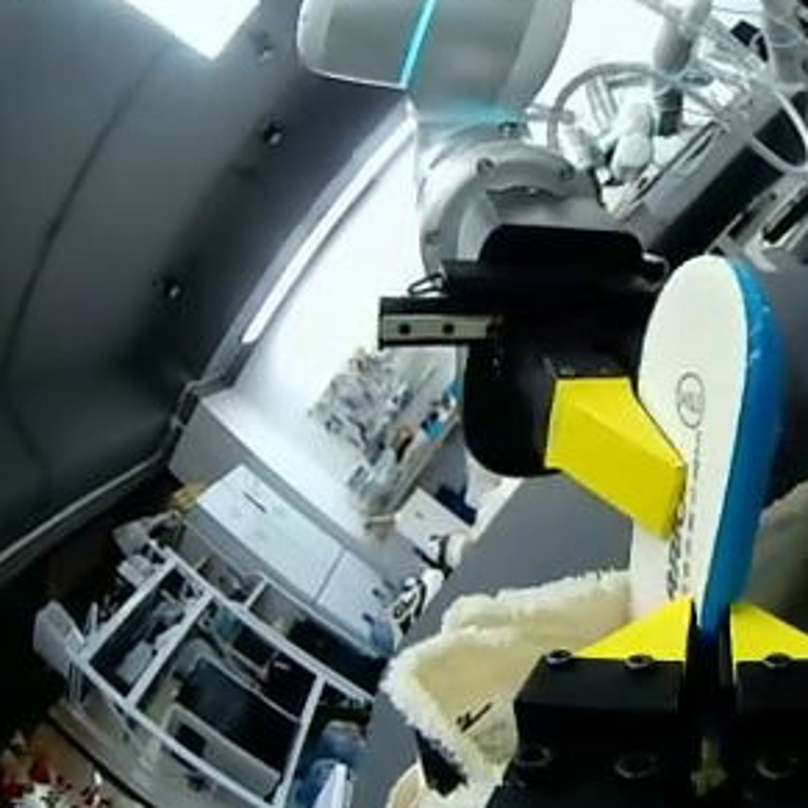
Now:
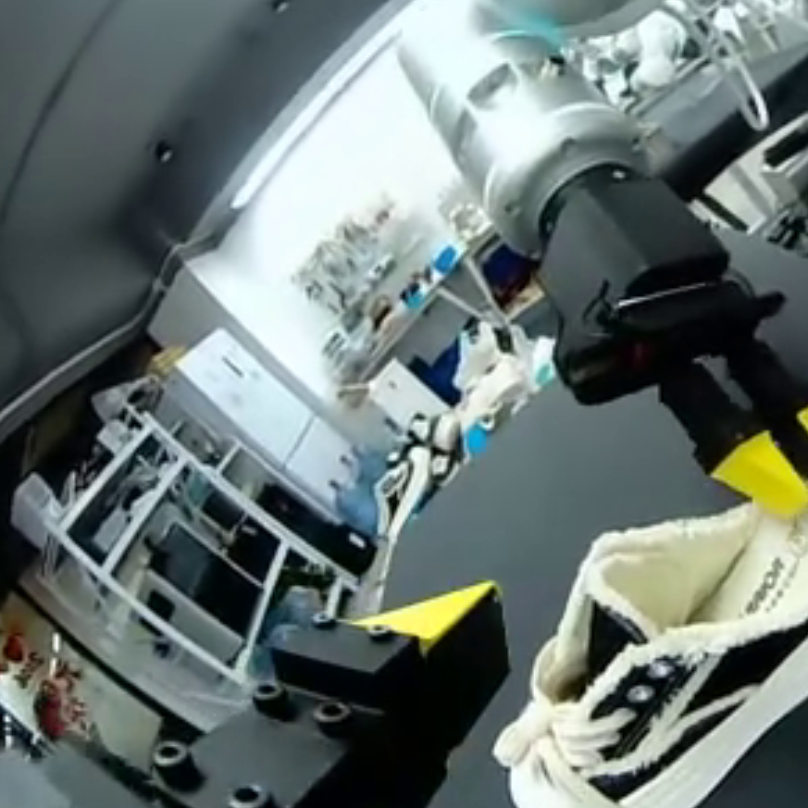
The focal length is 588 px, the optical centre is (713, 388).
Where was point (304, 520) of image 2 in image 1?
[338, 655]
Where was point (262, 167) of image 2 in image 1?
[270, 301]
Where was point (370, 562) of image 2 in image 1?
hidden
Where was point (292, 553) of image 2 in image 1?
[329, 688]
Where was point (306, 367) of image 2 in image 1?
[331, 502]
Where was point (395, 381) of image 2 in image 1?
[422, 511]
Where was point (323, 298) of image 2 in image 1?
[343, 432]
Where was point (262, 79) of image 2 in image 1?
[261, 213]
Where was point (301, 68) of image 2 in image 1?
[298, 200]
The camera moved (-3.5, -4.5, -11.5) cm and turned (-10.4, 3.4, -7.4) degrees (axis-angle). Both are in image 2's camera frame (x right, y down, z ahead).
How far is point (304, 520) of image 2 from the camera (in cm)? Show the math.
In image 1: (338, 655)
Lens distortion: too large to triangulate
Depth ≈ 304.8 cm
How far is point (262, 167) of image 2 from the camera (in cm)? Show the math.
In image 1: (270, 301)
Lens distortion: too large to triangulate
Depth ≈ 331.6 cm
